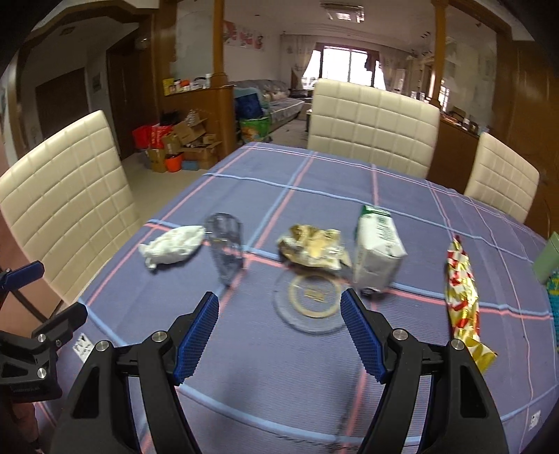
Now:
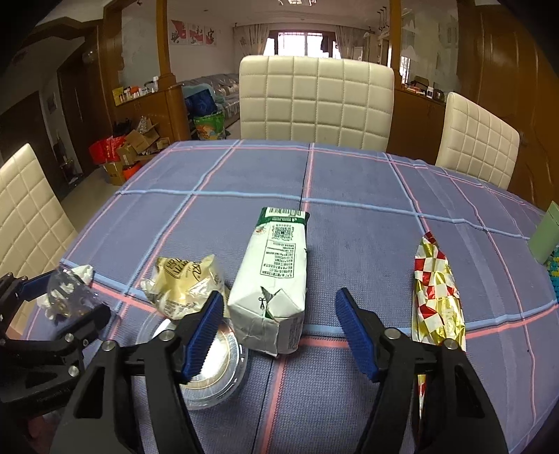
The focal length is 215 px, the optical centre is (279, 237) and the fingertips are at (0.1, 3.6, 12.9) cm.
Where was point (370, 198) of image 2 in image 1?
[417, 212]
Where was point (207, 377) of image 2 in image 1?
[326, 308]
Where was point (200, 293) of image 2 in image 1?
[333, 250]
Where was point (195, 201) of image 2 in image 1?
[294, 193]
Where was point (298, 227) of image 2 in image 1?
[389, 219]
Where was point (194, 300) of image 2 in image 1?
[326, 254]
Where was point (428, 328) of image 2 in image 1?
[456, 291]
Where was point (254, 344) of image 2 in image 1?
[369, 280]
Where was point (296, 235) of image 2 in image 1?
[390, 223]
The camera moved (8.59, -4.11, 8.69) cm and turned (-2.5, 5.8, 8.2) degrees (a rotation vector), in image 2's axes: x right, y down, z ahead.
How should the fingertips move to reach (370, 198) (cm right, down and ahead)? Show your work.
Same point in image 1: (417, 212)
Lens distortion: too large to triangulate
Estimated depth ≈ 26.5 cm
Right of the camera ≈ 12.1 cm
Down from the camera ≈ -5.2 cm
From the fingertips = (right, down, depth) − fingertips = (12.1, -5.2, 26.5) − (0.1, 3.6, 12.9) = (12.0, -8.8, 13.6) cm
Between the fingers? no
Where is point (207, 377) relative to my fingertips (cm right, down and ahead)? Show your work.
Same point in image 1: (326, 308)
Lens distortion: too large to triangulate
Estimated depth ≈ 12.1 cm
Right of the camera ≈ -5.1 cm
Down from the camera ≈ 9.8 cm
From the fingertips = (right, down, depth) − fingertips = (-5.1, 9.8, 12.1) − (0.1, 3.6, 12.9) = (-5.2, 6.2, -0.8) cm
Between the fingers? no
